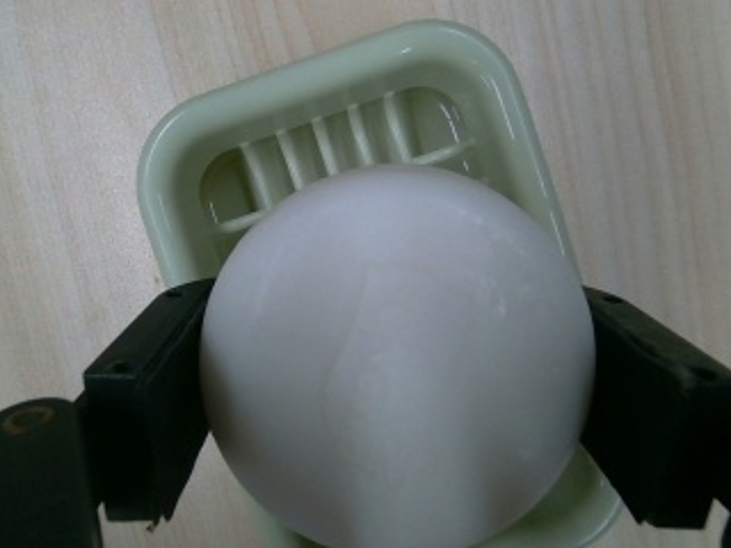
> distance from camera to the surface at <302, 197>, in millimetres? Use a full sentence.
The estimated depth of the surface at <302, 197> from the camera is 73mm.
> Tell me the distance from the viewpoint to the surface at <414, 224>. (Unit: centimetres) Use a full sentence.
Along the camera's viewing axis, the surface at <414, 224> is 7.0cm out.
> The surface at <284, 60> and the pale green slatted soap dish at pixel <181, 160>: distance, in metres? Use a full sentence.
The direct distance between the surface at <284, 60> and the pale green slatted soap dish at pixel <181, 160> works out to 0.049m.
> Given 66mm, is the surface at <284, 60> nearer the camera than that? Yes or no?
No.
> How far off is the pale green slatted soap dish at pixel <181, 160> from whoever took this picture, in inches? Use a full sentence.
From the viewpoint of this photo, the pale green slatted soap dish at pixel <181, 160> is 4.0in away.
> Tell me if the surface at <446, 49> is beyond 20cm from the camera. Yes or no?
No.
